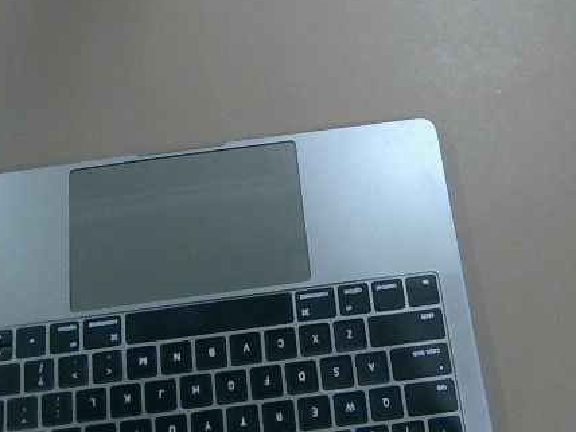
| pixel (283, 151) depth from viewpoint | 0.370 m |
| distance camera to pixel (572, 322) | 0.336 m |
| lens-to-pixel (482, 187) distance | 0.360 m |
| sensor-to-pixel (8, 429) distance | 0.348 m |
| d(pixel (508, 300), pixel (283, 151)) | 0.155 m |
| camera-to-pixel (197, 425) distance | 0.337 m |
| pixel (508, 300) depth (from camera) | 0.343 m |
